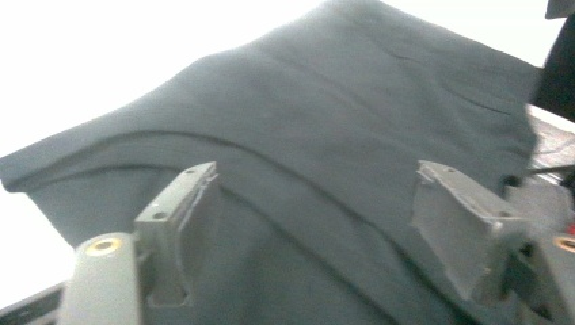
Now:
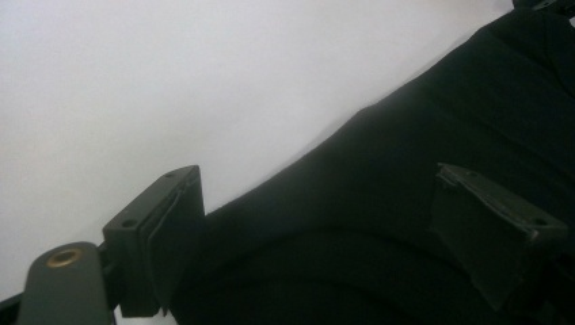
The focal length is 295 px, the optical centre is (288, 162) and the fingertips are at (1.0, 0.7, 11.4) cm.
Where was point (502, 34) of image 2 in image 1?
[338, 9]
